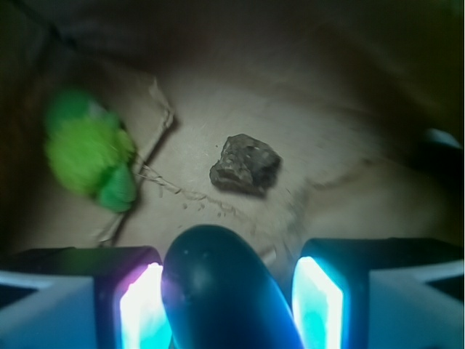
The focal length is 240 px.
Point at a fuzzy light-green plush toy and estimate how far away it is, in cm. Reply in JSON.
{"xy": [89, 150], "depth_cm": 11.9}
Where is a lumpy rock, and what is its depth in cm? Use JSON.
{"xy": [248, 166], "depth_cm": 12.1}
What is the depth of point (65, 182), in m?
0.12
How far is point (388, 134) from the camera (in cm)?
13.1
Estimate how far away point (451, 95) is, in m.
0.08
